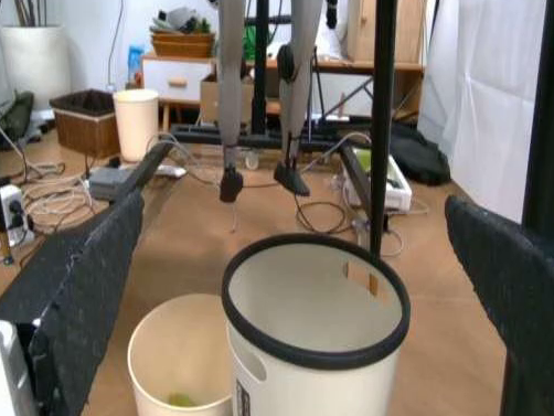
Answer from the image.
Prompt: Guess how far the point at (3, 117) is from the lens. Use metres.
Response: 1.970 m.

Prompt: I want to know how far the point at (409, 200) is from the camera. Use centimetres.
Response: 160.4 cm.

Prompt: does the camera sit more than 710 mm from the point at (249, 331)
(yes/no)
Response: No.

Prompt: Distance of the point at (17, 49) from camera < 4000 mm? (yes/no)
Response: Yes.

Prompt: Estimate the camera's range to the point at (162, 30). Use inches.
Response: 85.4 in.

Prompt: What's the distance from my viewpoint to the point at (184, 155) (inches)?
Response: 80.7 in.

